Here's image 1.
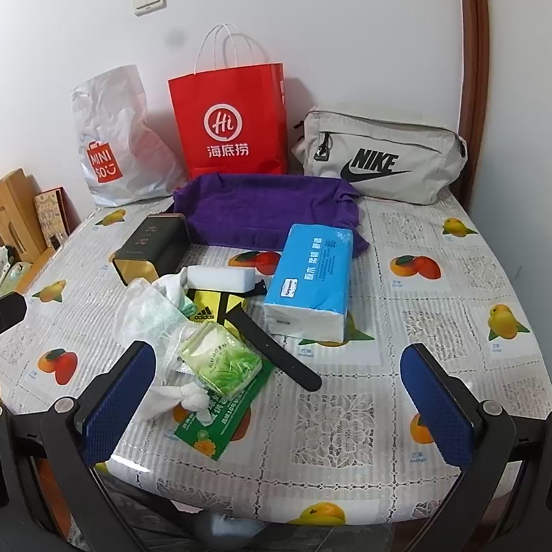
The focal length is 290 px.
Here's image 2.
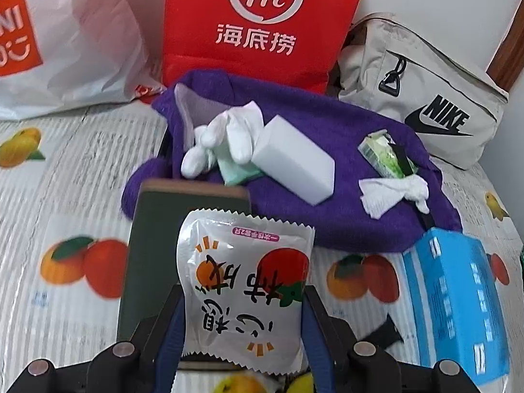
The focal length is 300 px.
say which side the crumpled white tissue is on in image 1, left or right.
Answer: left
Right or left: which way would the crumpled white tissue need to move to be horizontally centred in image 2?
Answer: left
